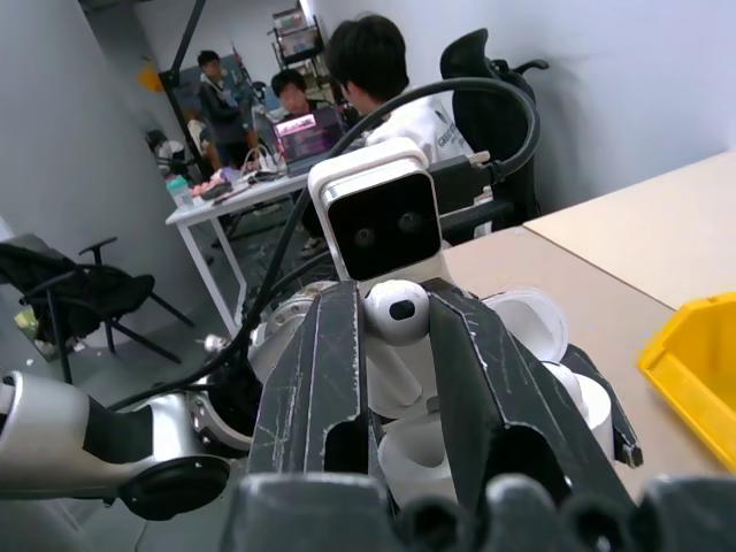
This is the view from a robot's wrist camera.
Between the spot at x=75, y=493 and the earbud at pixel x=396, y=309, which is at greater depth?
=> The spot at x=75, y=493
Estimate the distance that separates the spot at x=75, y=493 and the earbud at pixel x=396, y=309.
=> About 10.8 in
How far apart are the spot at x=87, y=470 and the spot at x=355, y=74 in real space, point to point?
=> About 44.5 in
